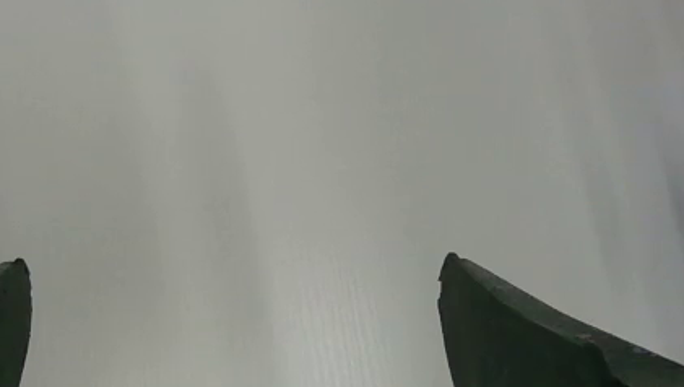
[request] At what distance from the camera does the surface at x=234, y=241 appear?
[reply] The depth is 33.8 cm.
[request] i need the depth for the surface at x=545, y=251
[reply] Around 44.9 cm.
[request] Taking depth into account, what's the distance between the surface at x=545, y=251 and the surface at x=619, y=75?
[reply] It's about 16.0 cm.
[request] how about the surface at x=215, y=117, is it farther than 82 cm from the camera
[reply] No
